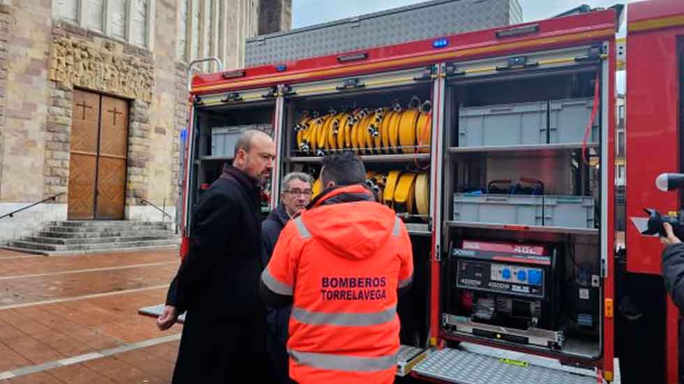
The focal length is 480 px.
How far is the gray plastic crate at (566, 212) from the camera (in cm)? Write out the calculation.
Opposite edges: (543, 211), (594, 212)
True size ≈ 36.2 cm
Size in pixels = sqrt((594 - 543)^2 + (212 - 211)^2) = 51 px
Depth = focal length * true size / size in pixels = 480 * 36.2 / 51 = 340.7 cm
